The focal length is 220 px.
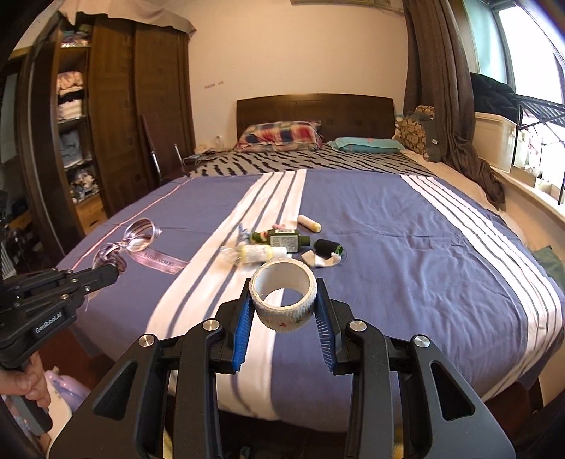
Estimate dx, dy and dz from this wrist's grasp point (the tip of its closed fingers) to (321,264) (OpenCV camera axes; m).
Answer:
(0.066, 0.019, 0.237)

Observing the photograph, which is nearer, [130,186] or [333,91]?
[130,186]

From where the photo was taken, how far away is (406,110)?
156.3 centimetres

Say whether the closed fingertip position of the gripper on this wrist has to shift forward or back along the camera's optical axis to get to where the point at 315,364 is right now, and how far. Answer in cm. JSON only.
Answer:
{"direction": "forward", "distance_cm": 9.4}

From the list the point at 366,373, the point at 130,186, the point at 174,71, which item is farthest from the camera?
the point at 174,71

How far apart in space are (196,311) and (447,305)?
1.284ft

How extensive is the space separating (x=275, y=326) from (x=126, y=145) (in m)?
1.84

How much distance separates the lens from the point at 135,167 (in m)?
1.43

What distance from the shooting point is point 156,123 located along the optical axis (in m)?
1.51

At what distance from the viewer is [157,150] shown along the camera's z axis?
1.53 m

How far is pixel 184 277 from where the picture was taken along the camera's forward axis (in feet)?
1.21

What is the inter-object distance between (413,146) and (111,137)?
233.0 cm

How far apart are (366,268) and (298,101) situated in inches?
73.76

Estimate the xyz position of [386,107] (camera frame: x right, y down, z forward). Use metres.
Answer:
(0.968, -1.157, 1.597)

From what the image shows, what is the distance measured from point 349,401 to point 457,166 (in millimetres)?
1433

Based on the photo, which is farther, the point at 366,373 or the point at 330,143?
the point at 330,143

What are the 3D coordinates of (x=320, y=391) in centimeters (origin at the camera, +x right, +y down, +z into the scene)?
(4.6, 19.2, 20.8)

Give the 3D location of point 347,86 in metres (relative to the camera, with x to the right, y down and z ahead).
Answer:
(0.611, -1.359, 1.626)

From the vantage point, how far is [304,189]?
0.75 metres

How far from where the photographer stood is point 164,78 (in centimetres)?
146.6

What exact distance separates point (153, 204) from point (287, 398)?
819 millimetres

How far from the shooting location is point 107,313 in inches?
11.36

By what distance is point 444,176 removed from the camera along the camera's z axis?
0.93 m

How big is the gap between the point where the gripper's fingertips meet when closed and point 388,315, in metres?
0.21

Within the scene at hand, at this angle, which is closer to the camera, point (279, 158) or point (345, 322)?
point (345, 322)

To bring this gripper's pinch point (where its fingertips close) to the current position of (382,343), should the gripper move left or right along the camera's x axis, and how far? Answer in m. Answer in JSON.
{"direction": "right", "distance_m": 0.035}

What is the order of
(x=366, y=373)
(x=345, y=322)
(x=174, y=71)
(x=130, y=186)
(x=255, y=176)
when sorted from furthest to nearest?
(x=174, y=71) → (x=130, y=186) → (x=255, y=176) → (x=345, y=322) → (x=366, y=373)
